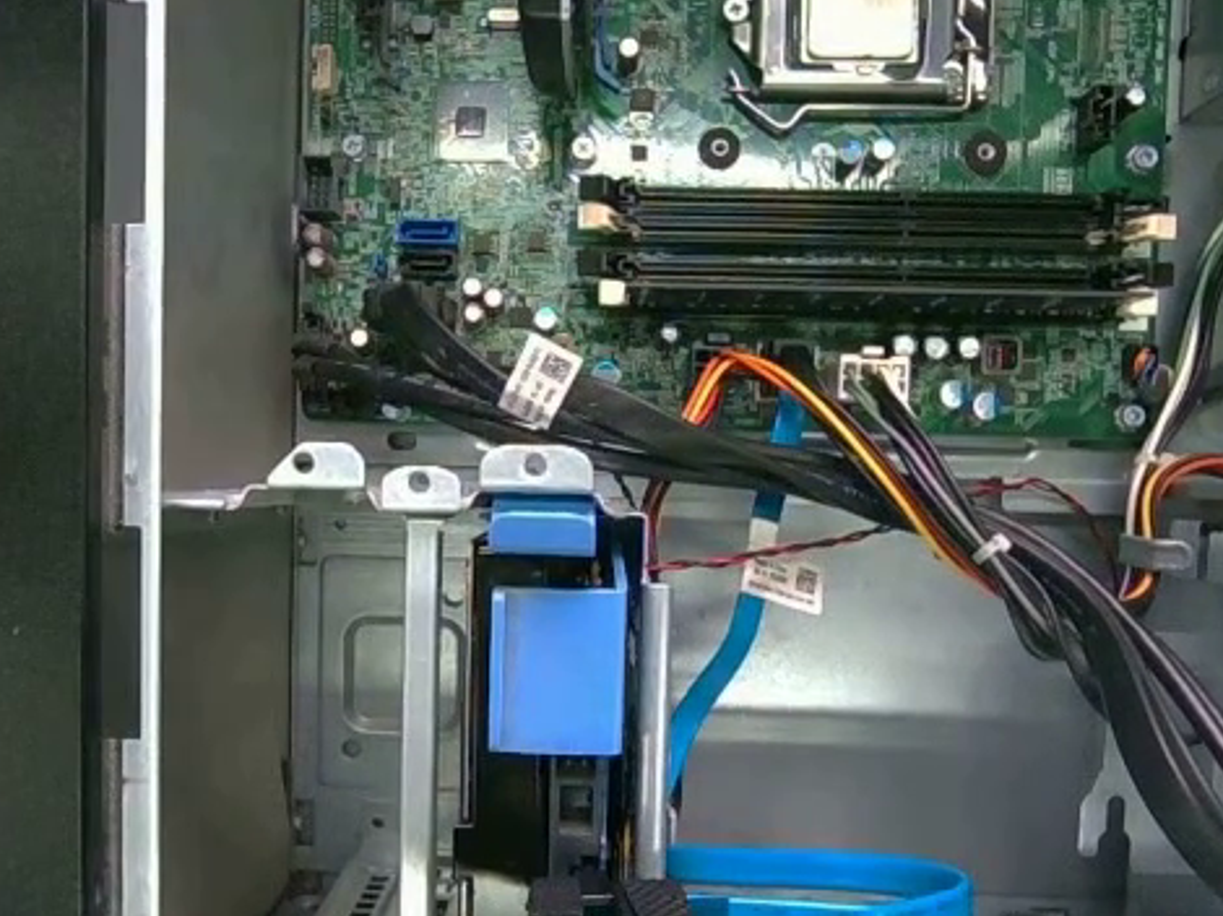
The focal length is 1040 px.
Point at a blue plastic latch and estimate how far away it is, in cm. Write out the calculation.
Location: (555, 638)
Edge pixels: (559, 589), (559, 755)
Size in the image = 755 - 589 = 166 px
Real size ≈ 2.6 cm
Depth = focal length * real size / size in the image = 1040 * 2.6 / 166 = 16.3 cm
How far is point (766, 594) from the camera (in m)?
0.255
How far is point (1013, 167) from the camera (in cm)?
29.1
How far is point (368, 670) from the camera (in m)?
0.319
